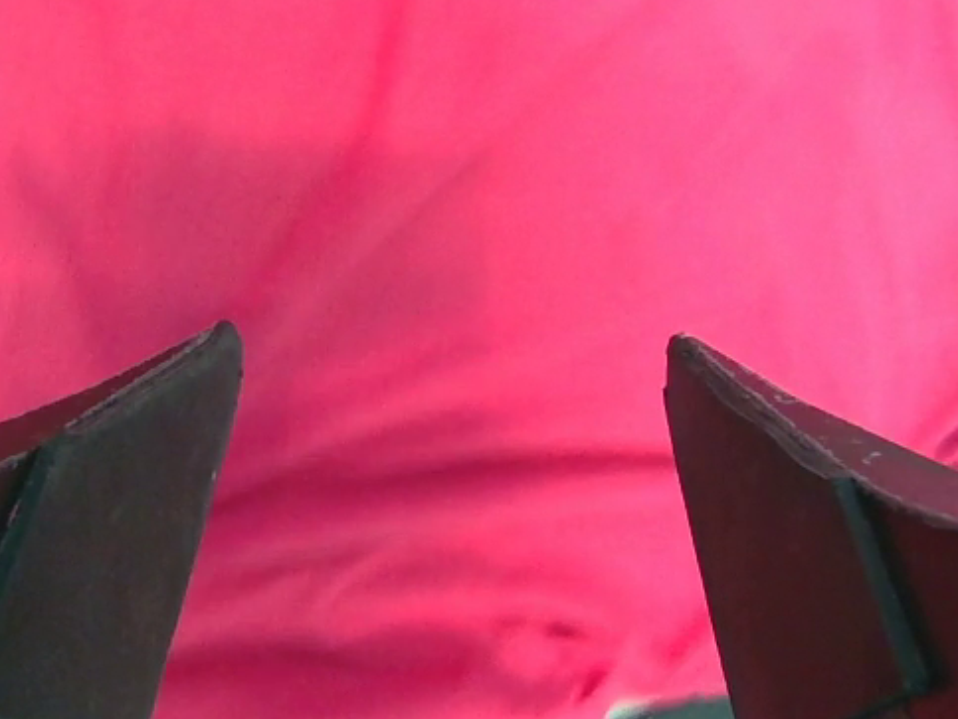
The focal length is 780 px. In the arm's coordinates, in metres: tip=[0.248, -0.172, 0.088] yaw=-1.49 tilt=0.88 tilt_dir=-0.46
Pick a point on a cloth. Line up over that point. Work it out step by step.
Cloth: at (472, 84)
Spot straight below the gripper: (322, 284)
Error right in the picture ≈ 0.047 m
Error up in the picture ≈ 0.054 m
Picture right, in the arm's axes = (cos(yaw), sin(yaw)) = (cos(-1.49), sin(-1.49)) = (0.081, -0.997)
Picture up, in the arm's axes = (-sin(yaw), cos(yaw)) = (0.997, 0.081)
Move = error right · picture right + error up · picture up = 0.047 · (0.081, -0.997) + 0.054 · (0.997, 0.081) = (0.058, -0.042) m
Target = tip + move = (0.248, -0.172) + (0.058, -0.042) = (0.306, -0.214) m
Distance to move = √(0.058² + (-0.042)²) = 0.072 m
Lined up to begin with (within 0.02 m)? 0.072 ≥ 0.02, so no
